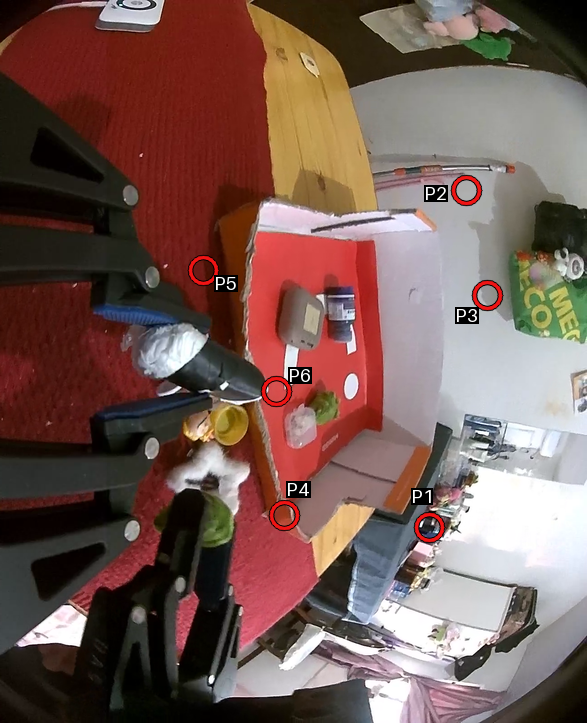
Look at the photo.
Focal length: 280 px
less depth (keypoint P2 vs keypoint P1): Keypoint P2.
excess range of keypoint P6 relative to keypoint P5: 6.0 centimetres.
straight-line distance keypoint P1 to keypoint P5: 156.9 centimetres.
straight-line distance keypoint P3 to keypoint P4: 122.1 centimetres.
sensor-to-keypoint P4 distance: 20.6 centimetres.
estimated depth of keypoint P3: 90.5 centimetres.
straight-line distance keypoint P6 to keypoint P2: 125.0 centimetres.
